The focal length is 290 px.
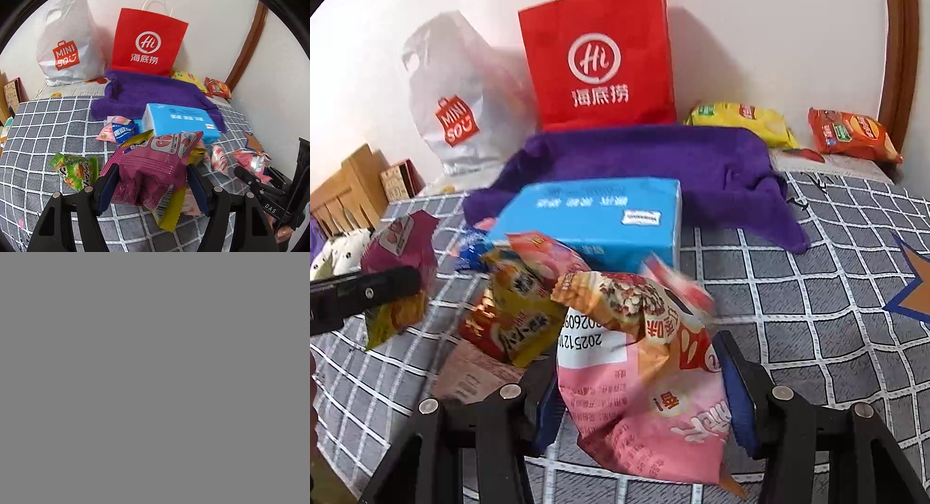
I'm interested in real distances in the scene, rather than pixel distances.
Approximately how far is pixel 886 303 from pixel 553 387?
0.844 feet

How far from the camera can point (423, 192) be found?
1.624 ft

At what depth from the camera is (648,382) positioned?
2.88 inches

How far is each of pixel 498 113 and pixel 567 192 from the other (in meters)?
0.320

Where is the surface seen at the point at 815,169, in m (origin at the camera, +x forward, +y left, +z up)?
(0.345, -0.285, 0.126)

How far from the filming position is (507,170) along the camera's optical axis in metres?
0.366

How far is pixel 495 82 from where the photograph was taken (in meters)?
0.405

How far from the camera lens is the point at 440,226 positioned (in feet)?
1.179

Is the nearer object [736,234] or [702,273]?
[702,273]

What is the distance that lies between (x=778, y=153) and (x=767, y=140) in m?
0.026

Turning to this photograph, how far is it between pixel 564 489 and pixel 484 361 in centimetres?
10.1

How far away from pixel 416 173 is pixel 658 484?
3.242 ft

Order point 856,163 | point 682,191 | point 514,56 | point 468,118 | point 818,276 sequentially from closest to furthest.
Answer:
point 818,276, point 682,191, point 856,163, point 468,118, point 514,56

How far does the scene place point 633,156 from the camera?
0.407 m

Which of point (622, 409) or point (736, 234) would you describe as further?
point (736, 234)

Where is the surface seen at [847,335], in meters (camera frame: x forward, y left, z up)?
(0.157, -0.164, -0.061)

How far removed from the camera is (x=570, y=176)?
39.3 cm

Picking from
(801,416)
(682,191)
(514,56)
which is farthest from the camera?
(514,56)

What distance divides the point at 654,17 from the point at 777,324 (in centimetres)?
41.0

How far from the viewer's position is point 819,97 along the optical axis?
0.412 metres

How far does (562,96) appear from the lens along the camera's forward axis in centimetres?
42.9

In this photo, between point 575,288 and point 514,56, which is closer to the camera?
point 575,288

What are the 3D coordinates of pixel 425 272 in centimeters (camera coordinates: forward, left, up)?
(15.3, 12.3, -1.1)
